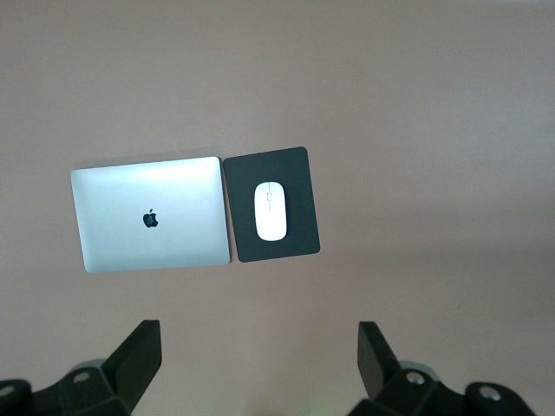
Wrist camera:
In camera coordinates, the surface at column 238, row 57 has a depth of 62.5 cm.
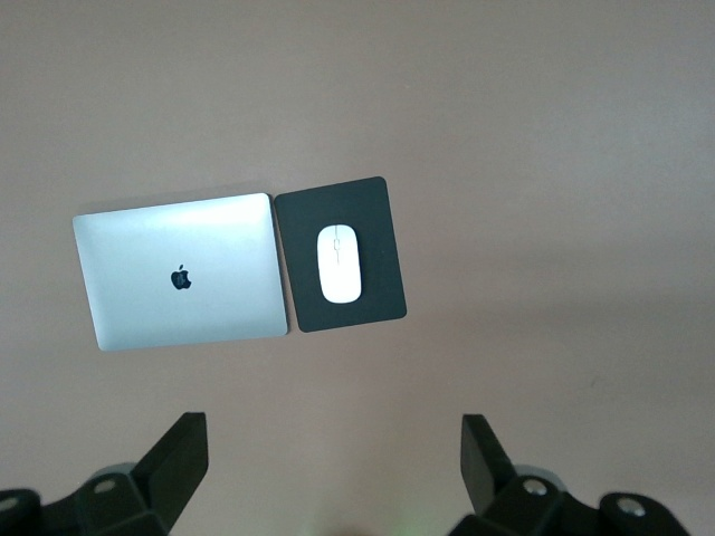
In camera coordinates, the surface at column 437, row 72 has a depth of 58.7 cm.
